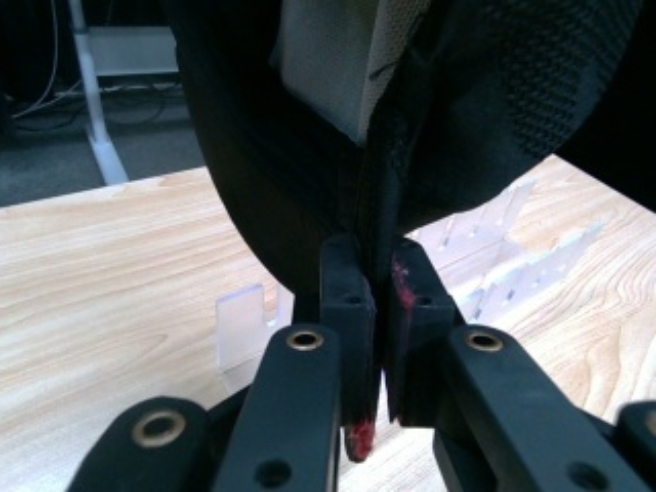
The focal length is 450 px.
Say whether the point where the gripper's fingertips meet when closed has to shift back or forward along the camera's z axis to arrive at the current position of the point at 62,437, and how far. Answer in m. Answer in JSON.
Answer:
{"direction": "forward", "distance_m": 0.118}

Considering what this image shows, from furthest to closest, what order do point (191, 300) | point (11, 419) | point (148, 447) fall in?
point (191, 300), point (11, 419), point (148, 447)

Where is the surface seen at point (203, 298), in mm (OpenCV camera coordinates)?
(-88, 37, 316)

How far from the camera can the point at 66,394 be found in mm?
249

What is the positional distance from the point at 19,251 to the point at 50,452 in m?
0.162

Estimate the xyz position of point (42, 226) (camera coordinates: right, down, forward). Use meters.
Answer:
(-0.222, -0.015, 0.341)

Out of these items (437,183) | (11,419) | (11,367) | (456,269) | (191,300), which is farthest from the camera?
(456,269)

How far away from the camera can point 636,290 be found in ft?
1.302

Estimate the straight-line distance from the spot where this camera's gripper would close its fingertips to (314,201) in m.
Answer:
0.025

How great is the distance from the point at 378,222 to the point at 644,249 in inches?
18.75

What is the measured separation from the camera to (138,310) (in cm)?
29.9

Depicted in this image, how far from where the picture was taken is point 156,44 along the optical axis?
145.9cm

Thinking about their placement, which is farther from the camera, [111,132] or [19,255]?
[111,132]

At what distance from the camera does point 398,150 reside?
0.080m

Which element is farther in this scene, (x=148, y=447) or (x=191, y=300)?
(x=191, y=300)

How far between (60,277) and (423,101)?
31.2cm

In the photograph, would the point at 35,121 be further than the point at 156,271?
Yes

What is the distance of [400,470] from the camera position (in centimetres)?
24.8

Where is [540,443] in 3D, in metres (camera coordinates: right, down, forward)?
(0.025, 0.023, 0.052)

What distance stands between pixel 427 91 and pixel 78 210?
0.364m

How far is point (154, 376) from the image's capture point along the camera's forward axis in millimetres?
266

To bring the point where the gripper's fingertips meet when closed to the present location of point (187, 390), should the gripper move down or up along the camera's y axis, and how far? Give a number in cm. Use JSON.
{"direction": "down", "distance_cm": 7.8}

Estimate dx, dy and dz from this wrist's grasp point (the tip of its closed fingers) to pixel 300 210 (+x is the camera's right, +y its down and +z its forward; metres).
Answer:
(-0.017, -0.018, 0.016)

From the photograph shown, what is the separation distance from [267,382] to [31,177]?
163.4 centimetres

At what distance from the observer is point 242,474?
0.048 metres

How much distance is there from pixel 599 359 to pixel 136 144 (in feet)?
5.162

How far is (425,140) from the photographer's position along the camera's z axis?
0.082 m
